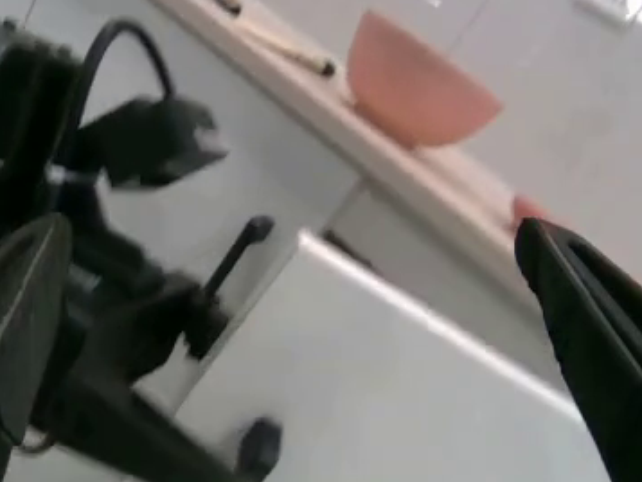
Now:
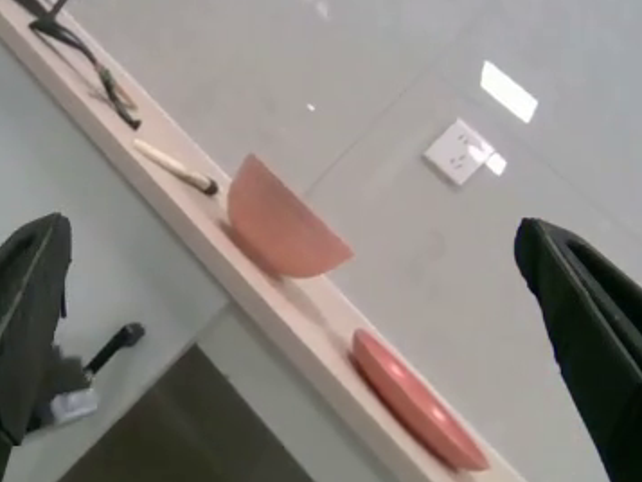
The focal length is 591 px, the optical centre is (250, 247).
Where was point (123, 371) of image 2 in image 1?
[256, 269]
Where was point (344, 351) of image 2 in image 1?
[502, 222]
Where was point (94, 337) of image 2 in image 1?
[220, 238]
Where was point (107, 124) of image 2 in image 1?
[209, 12]
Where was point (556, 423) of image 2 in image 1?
out of view
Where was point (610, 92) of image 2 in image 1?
out of view
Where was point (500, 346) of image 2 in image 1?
out of view
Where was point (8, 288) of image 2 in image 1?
on the gripper
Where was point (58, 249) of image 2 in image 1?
on the gripper
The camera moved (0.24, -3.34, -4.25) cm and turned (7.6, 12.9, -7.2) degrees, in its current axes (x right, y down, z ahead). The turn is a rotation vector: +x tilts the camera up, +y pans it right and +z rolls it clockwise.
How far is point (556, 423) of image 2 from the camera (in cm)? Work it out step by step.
In image 1: out of view, so can't triangulate
Estimated depth ≈ 90.8 cm
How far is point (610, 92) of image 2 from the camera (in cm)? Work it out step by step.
In image 1: out of view, so can't triangulate
Estimated depth ≈ 88.3 cm
